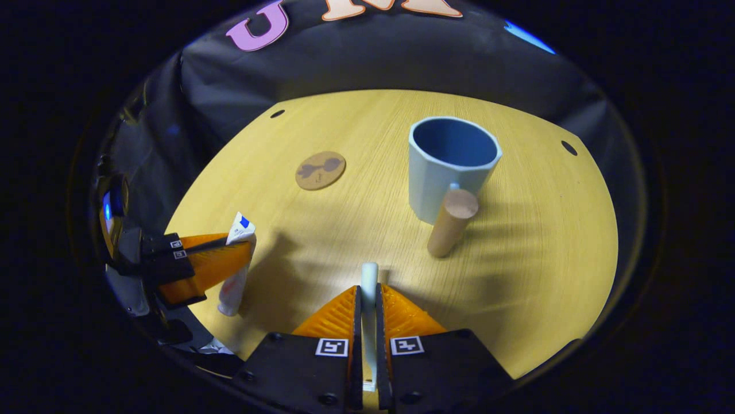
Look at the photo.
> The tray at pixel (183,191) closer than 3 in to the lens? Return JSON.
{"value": null}
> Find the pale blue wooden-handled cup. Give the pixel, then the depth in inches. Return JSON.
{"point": [451, 167], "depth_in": 4.4}
